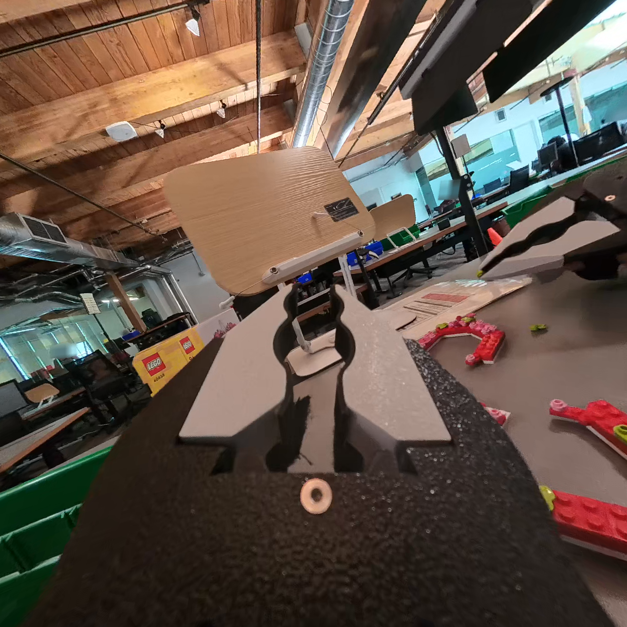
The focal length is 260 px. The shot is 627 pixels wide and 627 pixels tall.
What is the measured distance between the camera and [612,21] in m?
4.080

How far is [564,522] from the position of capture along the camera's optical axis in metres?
0.107

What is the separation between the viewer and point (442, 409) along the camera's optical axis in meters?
0.070

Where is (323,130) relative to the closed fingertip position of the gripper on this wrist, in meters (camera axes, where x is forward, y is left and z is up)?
(4.052, -0.159, 2.910)

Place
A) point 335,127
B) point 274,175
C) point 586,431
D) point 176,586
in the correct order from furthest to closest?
point 335,127 > point 274,175 > point 586,431 > point 176,586

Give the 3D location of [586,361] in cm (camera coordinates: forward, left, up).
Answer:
(20.2, -21.0, -3.7)

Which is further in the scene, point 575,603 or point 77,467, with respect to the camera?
point 77,467

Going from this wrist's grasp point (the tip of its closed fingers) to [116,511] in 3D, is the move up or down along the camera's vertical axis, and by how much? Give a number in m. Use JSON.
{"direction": "down", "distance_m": 0.053}

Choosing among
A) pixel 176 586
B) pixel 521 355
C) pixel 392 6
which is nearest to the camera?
pixel 176 586

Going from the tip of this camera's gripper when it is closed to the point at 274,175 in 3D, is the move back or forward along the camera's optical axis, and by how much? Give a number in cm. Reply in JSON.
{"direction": "forward", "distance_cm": 32.5}

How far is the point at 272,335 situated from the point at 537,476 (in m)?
0.165

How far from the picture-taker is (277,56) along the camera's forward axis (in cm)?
300.9

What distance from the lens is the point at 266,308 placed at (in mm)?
111

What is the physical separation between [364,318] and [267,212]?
39.2cm

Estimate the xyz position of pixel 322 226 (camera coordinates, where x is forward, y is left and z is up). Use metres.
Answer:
(0.481, -0.016, 0.160)

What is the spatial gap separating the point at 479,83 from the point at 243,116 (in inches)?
171.95

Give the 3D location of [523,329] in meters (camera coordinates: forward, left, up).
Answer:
(0.279, -0.223, -0.017)

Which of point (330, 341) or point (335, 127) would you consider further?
point (335, 127)

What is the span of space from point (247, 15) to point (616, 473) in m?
4.035

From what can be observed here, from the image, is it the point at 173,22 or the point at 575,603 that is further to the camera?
the point at 173,22

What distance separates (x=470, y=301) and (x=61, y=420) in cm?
280.6

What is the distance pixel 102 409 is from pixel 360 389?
5.583 m

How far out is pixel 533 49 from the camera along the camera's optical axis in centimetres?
49.3

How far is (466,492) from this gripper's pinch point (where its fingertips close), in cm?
11.5

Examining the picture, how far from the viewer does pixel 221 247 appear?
1.288 ft

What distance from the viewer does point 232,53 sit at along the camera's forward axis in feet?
9.496

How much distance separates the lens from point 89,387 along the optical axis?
335.0 centimetres
